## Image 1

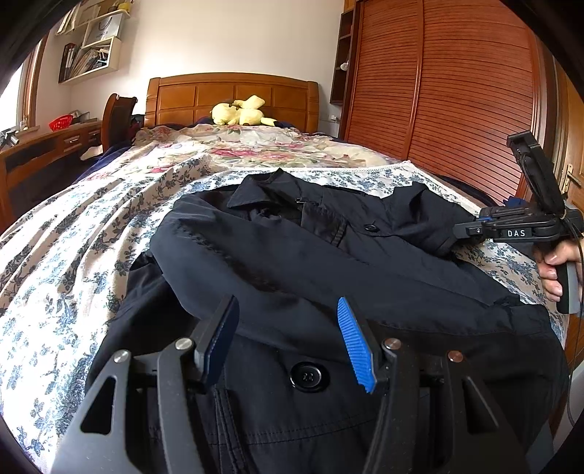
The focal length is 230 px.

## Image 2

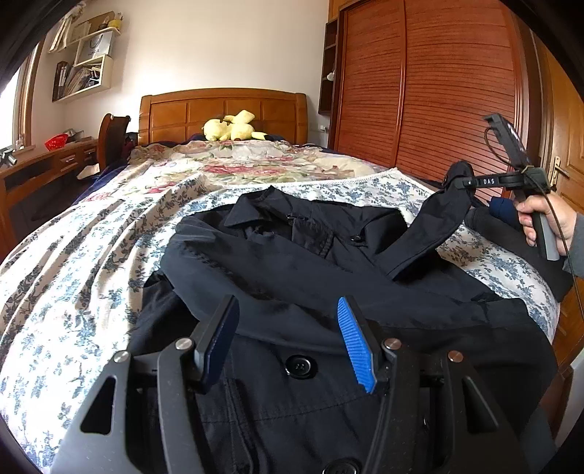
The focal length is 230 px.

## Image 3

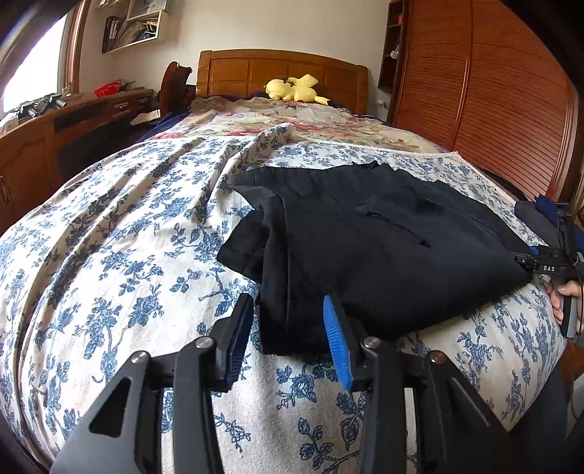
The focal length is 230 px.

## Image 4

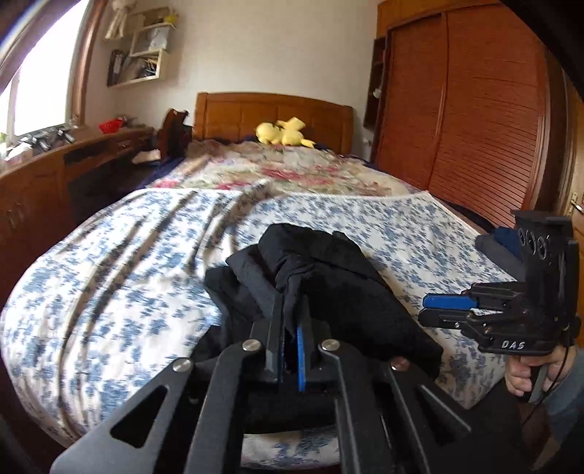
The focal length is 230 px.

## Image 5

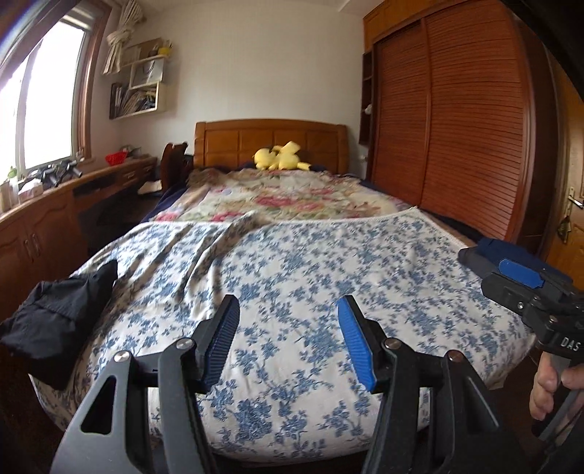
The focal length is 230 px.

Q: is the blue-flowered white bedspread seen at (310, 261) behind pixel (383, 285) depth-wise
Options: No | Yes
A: Yes
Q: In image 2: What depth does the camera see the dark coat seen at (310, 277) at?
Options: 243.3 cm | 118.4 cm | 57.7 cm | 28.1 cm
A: 28.1 cm
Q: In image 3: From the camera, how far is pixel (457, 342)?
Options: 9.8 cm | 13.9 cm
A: 13.9 cm
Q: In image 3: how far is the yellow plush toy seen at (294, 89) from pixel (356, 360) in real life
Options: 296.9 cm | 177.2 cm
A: 177.2 cm
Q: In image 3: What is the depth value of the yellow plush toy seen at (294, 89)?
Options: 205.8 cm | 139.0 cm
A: 139.0 cm
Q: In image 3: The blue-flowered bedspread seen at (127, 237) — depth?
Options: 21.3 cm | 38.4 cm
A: 21.3 cm
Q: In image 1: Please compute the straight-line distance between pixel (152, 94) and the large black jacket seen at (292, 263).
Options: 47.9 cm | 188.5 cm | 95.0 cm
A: 188.5 cm
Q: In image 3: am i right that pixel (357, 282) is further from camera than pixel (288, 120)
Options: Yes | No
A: No
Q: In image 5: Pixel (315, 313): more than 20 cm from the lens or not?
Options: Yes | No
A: Yes
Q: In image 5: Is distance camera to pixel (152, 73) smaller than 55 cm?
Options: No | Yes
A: No
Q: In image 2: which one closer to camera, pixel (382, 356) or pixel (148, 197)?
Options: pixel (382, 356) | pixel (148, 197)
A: pixel (382, 356)
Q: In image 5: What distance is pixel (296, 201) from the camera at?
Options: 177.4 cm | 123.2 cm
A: 123.2 cm
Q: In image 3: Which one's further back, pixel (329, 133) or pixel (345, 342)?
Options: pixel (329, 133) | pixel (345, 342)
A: pixel (329, 133)
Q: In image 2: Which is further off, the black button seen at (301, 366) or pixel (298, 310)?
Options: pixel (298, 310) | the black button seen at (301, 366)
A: pixel (298, 310)
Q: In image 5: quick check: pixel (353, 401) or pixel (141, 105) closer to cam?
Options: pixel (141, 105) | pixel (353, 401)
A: pixel (353, 401)
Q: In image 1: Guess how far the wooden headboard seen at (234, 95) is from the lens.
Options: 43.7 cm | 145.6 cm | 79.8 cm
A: 145.6 cm
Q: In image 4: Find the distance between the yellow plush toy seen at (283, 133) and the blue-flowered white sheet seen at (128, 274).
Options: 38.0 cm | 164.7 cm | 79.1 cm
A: 164.7 cm
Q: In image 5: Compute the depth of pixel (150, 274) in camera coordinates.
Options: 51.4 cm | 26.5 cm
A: 51.4 cm
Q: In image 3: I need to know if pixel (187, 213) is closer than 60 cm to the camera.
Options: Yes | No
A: Yes
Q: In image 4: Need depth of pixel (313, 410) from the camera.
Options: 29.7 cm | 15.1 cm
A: 15.1 cm
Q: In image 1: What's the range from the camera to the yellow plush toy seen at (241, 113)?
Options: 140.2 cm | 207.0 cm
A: 140.2 cm
